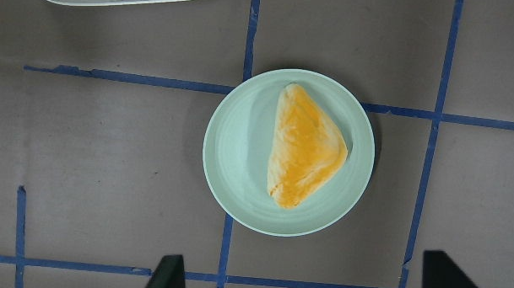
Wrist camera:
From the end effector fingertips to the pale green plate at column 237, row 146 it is 0.309m.
